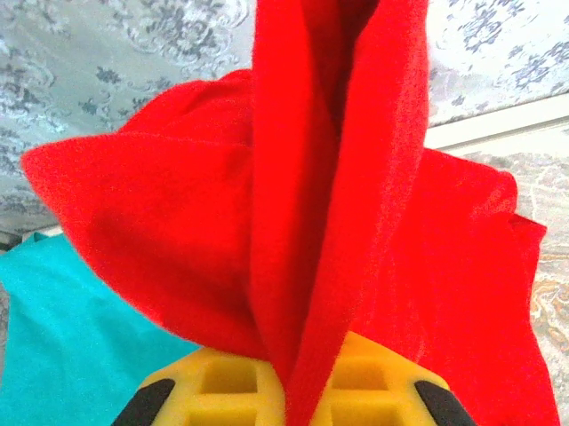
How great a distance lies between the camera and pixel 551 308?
0.804 feet

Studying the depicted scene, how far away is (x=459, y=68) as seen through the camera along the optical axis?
0.826 feet

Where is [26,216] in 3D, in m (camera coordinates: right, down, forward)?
(-0.262, 0.003, 0.345)

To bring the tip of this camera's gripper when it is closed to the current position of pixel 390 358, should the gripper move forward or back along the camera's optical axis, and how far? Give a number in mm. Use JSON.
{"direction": "back", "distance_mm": 22}

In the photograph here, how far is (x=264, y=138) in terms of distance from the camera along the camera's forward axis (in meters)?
0.060

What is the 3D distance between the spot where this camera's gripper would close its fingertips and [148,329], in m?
0.201

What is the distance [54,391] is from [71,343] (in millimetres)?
34

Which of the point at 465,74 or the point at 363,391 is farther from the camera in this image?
the point at 465,74

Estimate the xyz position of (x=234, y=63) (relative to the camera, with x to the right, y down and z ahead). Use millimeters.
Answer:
(-33, -92, 212)

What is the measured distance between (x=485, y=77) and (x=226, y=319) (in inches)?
11.22

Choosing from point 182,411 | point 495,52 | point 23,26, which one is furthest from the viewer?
point 495,52

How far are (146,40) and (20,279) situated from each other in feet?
0.762

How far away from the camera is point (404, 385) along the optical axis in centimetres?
6.1

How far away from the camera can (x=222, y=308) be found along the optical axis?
7.3 cm

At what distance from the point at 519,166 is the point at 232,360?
11.66 inches

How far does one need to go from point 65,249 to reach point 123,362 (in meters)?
0.107

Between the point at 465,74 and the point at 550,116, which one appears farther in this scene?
the point at 550,116

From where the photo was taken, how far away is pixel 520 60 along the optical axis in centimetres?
25.6

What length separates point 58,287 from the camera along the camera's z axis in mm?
279

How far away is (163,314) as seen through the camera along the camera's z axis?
2.88 inches

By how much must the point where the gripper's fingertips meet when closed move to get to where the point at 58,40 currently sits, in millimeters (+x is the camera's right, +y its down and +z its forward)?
(-120, -124, 84)

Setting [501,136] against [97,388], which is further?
[501,136]

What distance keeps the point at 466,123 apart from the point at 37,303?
1.289 feet

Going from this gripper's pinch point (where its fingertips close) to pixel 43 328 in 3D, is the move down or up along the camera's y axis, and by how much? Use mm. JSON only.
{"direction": "down", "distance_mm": 56}

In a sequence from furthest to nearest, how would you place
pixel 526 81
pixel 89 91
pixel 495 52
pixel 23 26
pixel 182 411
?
pixel 526 81 > pixel 495 52 > pixel 89 91 > pixel 23 26 > pixel 182 411

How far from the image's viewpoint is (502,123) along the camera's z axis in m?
0.297

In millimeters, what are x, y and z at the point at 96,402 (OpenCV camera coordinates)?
(-138, 136, 247)
